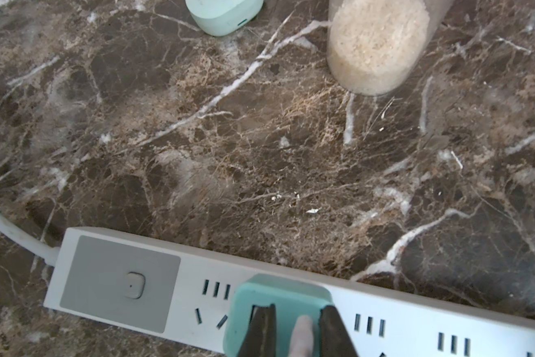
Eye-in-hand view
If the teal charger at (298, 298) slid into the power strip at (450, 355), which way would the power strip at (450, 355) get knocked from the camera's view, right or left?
Right.
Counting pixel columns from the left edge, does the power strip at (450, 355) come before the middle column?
No.
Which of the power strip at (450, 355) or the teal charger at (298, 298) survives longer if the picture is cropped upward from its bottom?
The teal charger.
